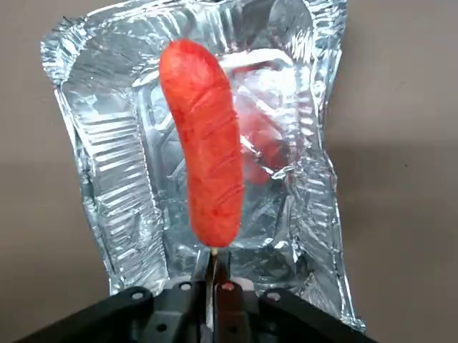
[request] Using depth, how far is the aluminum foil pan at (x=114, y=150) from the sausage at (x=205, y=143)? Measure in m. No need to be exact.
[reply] 0.09 m
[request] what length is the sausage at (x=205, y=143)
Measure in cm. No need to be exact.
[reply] 9 cm
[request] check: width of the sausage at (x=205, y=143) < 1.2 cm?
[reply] No
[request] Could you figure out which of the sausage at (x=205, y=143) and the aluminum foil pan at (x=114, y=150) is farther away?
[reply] The aluminum foil pan
